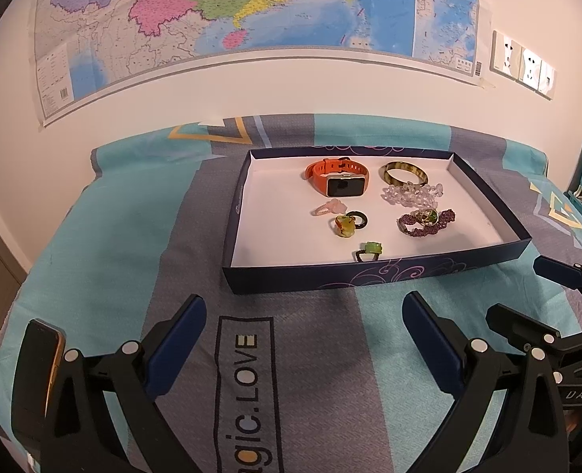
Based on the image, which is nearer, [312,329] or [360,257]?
[312,329]

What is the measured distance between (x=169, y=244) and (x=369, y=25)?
395 millimetres

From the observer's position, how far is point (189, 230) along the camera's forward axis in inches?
9.06

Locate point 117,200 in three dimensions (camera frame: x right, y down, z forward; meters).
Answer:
(-0.248, -0.048, 0.282)

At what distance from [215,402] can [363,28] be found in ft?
1.491

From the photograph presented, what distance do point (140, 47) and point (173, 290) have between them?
384 mm

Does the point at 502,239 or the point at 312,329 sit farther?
the point at 502,239

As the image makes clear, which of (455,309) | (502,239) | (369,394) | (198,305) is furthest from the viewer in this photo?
(502,239)

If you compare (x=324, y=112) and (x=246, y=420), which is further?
(x=324, y=112)

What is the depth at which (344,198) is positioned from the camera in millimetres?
257

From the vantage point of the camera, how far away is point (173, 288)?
18.3 centimetres

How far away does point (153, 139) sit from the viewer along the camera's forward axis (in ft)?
1.138

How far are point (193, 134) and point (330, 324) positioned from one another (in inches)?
13.71

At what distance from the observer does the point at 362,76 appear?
30.7 centimetres

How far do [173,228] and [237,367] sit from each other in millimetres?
159

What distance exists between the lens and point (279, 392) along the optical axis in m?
0.128

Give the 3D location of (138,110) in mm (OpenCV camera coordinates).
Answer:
(-273, -217, 328)

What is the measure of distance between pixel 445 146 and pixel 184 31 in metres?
0.483

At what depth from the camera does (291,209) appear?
0.807 ft

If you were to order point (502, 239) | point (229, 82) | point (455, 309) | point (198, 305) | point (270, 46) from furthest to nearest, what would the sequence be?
point (229, 82) > point (270, 46) > point (502, 239) > point (455, 309) > point (198, 305)

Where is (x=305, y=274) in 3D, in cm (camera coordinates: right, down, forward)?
(1.0, 2.5, 16.4)

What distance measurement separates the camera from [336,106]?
1.131 feet

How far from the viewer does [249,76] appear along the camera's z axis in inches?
12.18
